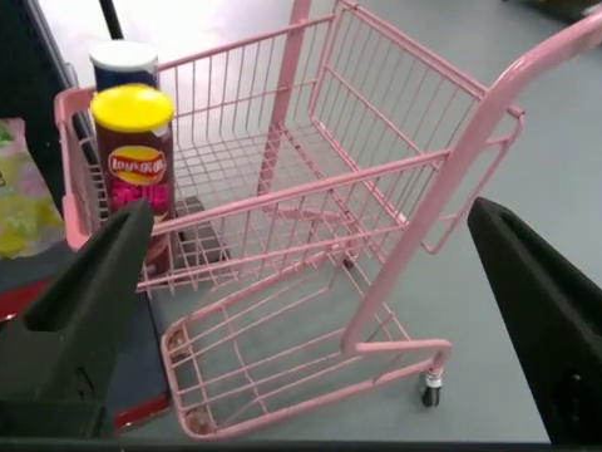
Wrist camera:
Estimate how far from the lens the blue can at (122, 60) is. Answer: around 42.0 cm
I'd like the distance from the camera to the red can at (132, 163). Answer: around 36.0 cm
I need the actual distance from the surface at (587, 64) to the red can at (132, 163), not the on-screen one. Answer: around 244.1 cm
